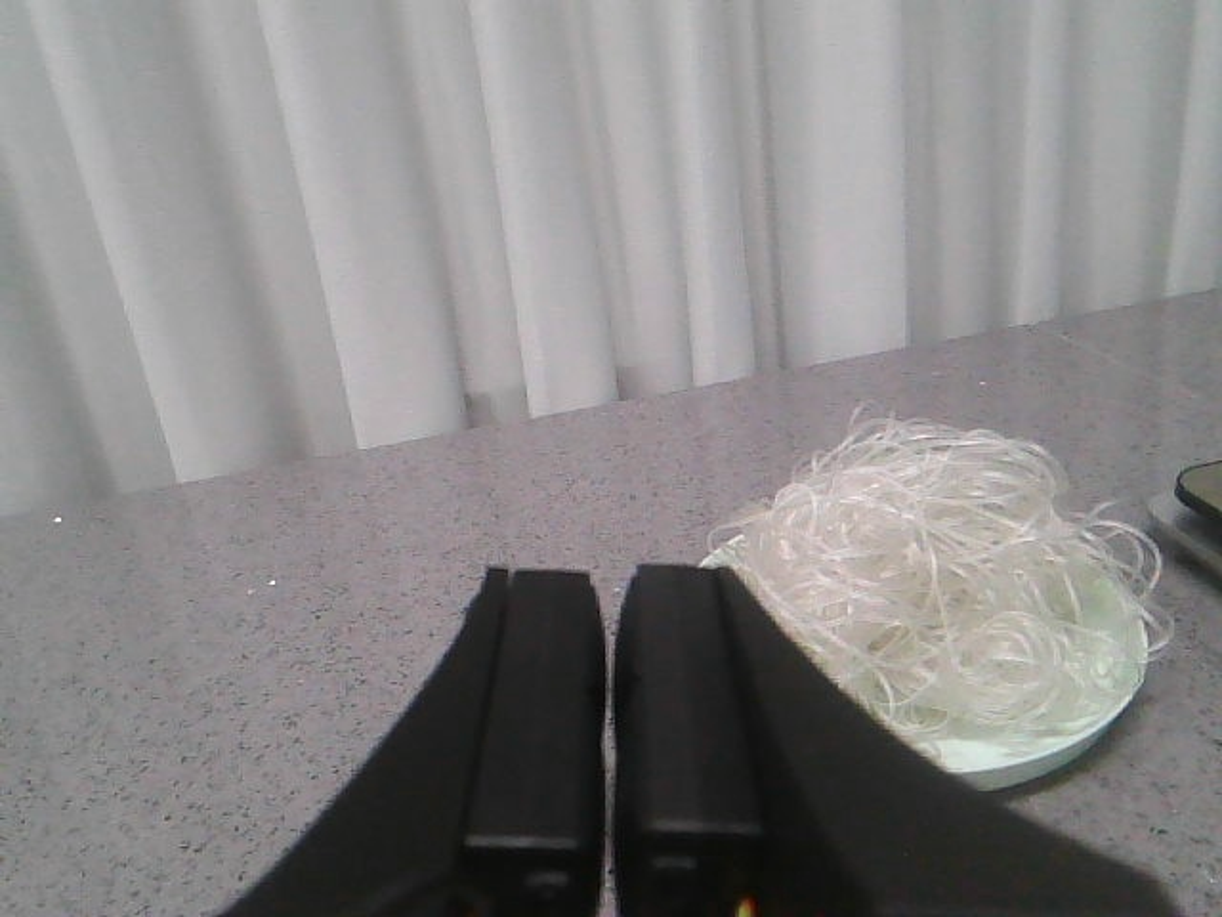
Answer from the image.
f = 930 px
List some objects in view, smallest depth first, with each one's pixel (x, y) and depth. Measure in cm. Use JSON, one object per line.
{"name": "black object", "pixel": [485, 797], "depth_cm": 7.5}
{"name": "black object", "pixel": [749, 784], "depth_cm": 8.0}
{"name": "white plate", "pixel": [1022, 757], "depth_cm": 31.0}
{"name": "white noodle pile", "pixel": [934, 572], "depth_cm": 34.0}
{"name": "white curtain", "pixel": [235, 234], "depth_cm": 66.3}

